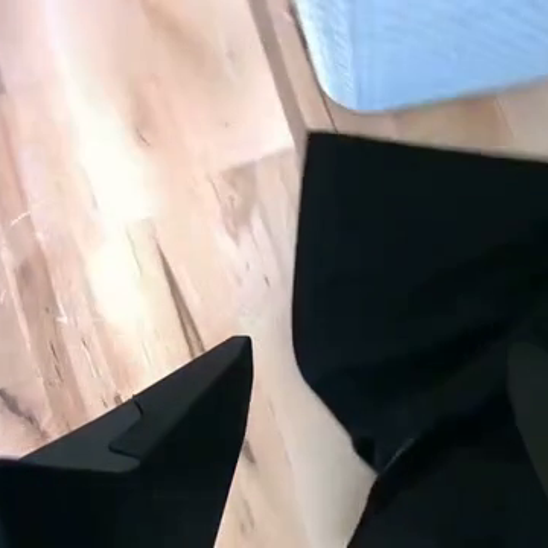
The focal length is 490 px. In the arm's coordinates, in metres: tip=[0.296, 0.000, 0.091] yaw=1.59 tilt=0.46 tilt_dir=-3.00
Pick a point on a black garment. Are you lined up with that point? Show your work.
Black garment: at (472, 253)
Where the gripper would land: (375, 345)
Error right in the image ≈ 0.040 m
Error up in the image ≈ 0.037 m
Image right, in the arm's axes = (cos(yaw), sin(yaw)) = (cos(1.59), sin(1.59)) = (-0.019, 1.000)
Image up, in the arm's axes = (-sin(yaw), cos(yaw)) = (-1.000, -0.019)
Move = error right × image right + error up × image up = 0.040 × (-0.019, 1.000) + 0.037 × (-1.000, -0.019) = (-0.038, 0.039) m
Goal = tip + move = (0.296, 0.000) + (-0.038, 0.039) = (0.258, 0.039) m
Length of the move = √((-0.038)² + 0.039²) = 0.054 m
Lined up (within 0.02 m)? 0.054 ≥ 0.02, so no
